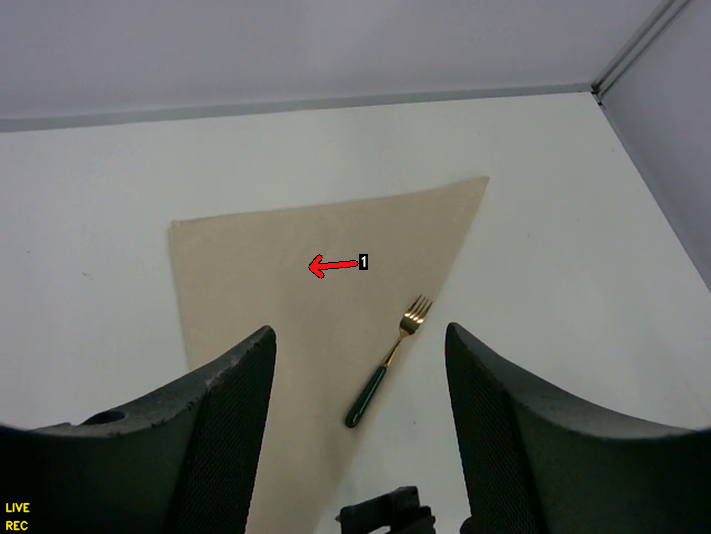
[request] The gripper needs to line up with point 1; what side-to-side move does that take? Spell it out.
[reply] Left by seven centimetres
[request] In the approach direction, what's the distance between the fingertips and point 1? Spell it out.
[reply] Thirty centimetres
